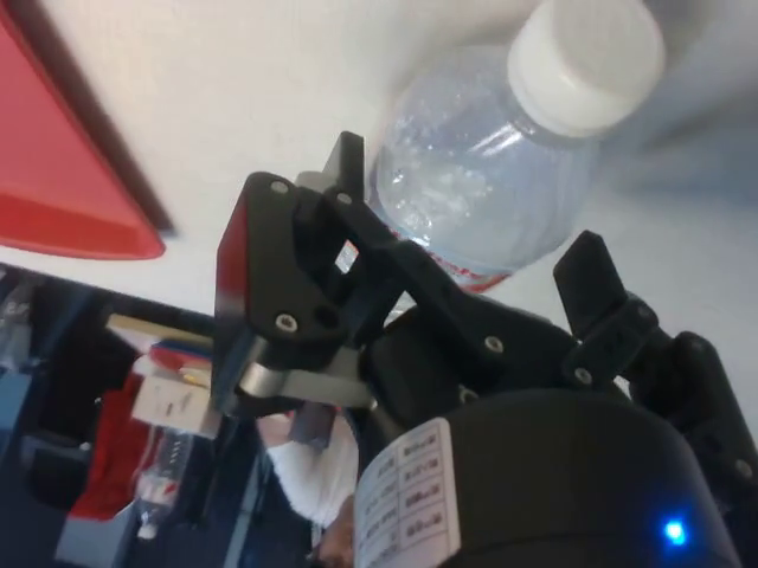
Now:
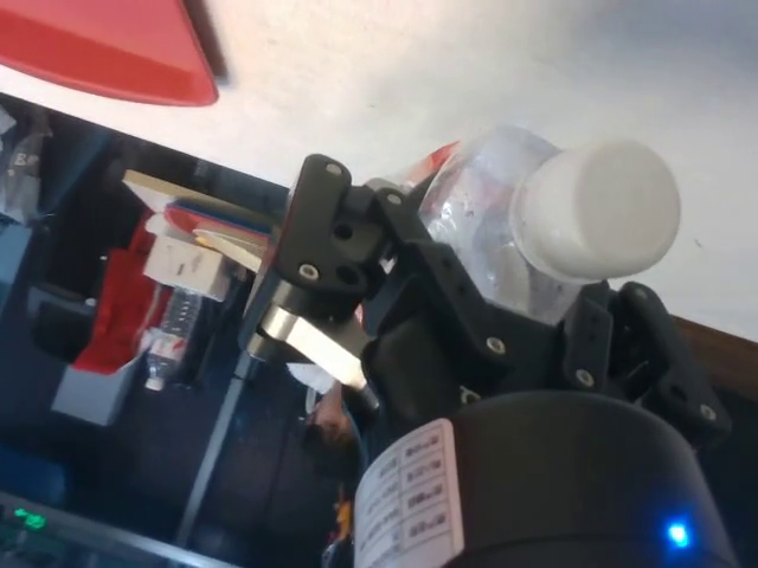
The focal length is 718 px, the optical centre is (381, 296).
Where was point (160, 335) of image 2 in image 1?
[152, 479]
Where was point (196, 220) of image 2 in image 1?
[182, 359]
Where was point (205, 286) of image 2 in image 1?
[195, 425]
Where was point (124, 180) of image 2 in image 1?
[109, 325]
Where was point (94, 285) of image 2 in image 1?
[89, 429]
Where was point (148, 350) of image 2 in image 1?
[141, 496]
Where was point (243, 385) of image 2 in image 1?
[251, 519]
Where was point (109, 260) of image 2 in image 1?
[103, 403]
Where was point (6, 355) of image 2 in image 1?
[6, 507]
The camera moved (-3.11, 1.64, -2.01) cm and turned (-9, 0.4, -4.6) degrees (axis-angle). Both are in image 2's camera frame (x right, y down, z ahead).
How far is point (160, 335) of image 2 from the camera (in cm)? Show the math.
In image 1: (152, 479)
Lens distortion: small
With the camera's turn undone = (152, 479) rotated by (9, -0.4, 4.6) degrees = (143, 344)
Shift in x = 143 - 160 = -17 px
Pixels from centre = 143 - 381 = -238 px
Depth = (focal length × move right - pixels from centre × move ahead) / shift = (718 × (-3.11) - (-238) × (-2.01)) / (-17) = (-2232.98 - 478.38) / (-17) = -2711.36 / (-17) = 159.5 cm
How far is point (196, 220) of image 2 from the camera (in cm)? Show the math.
In image 1: (182, 359)
Lens distortion: small
With the camera's turn undone = (182, 359) rotated by (9, -0.4, 4.6) degrees = (177, 230)
Shift in x = 177 - 196 = -19 px
Pixels from centre = 177 - 381 = -204 px
Depth = (focal length × move right - pixels from centre × move ahead) / shift = (718 × (-3.11) - (-204) × (-2.01)) / (-19) = (-2232.98 - 410.04) / (-19) = -2643.02 / (-19) = 139.1 cm
